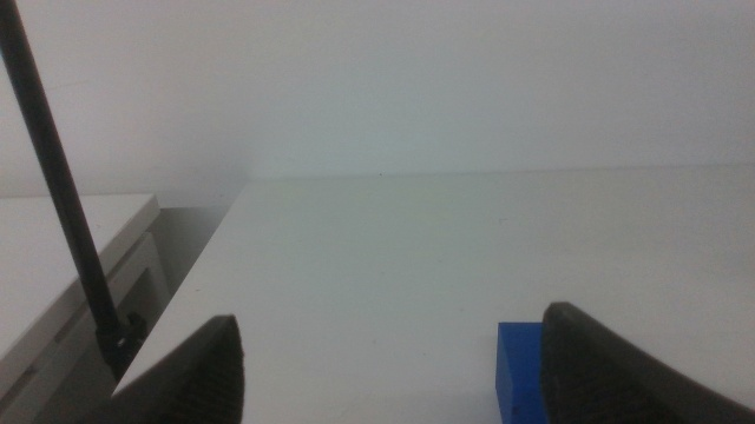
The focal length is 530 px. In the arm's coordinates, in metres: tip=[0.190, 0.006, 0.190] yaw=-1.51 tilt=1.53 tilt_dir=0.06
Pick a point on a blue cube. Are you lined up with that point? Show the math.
Blue cube: at (518, 368)
Spot straight below the gripper: below the picture
Offset right in the picture ~ 0.061 m
Offset up in the picture ~ 0.118 m
Picture right, in the arm's axes = (cos(yaw), sin(yaw)) = (cos(-1.51), sin(-1.51)) = (0.061, -0.998)
Picture up, in the arm's axes = (-sin(yaw), cos(yaw)) = (0.998, 0.061)
Move = offset right * picture right + offset up * picture up = 0.061 * (0.061, -0.998) + 0.118 * (0.998, 0.061) = (0.121, -0.054) m
Goal = tip + move = (0.190, 0.006) + (0.121, -0.054) = (0.311, -0.048) m
Distance to move = sqrt(0.121**2 + (-0.054)**2) = 0.133 m
Lined up (within 0.02 m)? 0.133 >= 0.02, so no
